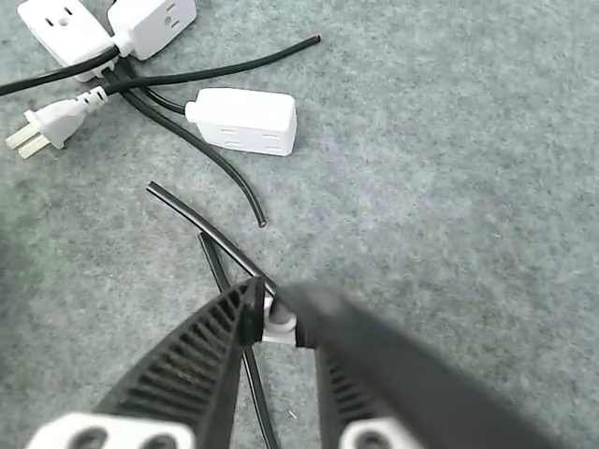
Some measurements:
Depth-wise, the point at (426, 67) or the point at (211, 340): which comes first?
The point at (211, 340)

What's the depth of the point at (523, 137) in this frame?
About 24.3 cm

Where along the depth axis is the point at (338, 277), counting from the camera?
About 21.0 cm

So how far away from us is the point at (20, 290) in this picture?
About 21.3 cm

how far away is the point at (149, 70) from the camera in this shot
About 25.5 cm

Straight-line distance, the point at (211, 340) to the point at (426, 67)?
About 22.4 cm

